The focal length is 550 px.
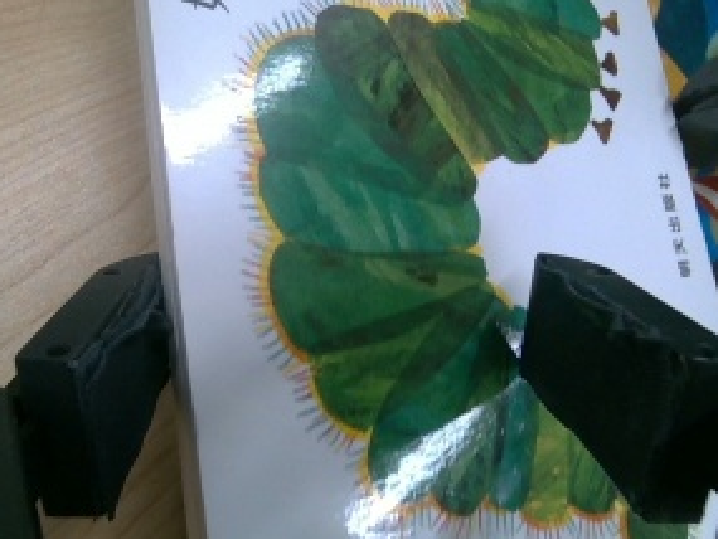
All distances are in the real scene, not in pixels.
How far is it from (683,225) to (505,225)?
0.212ft

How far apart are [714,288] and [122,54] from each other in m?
0.16

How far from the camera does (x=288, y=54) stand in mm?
92

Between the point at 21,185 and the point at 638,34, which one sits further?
the point at 638,34

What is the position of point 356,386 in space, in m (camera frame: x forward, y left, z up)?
(0.086, 0.001, -0.018)

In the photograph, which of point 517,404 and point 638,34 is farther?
point 638,34

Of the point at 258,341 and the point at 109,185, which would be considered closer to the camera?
the point at 258,341

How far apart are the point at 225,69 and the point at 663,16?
14.8cm

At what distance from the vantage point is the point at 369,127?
96 millimetres

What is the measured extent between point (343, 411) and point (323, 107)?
50mm

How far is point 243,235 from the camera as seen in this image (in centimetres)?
8.3

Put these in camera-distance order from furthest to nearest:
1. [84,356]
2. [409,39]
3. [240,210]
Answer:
[409,39] → [240,210] → [84,356]

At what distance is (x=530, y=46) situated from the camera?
0.12 metres

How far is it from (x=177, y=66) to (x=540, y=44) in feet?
0.26

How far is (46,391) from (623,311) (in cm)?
7.4

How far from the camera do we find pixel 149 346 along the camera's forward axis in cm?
7.5

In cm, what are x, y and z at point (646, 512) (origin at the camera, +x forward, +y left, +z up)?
(7.2, -3.6, -3.0)

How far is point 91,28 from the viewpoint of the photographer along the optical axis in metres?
0.12

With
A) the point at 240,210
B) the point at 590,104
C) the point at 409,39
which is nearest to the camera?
the point at 240,210

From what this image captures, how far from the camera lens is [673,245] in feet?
0.46

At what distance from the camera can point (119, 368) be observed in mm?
67

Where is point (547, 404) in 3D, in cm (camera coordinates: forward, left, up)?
(9.2, -3.0, -2.2)

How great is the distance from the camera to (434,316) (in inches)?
3.74
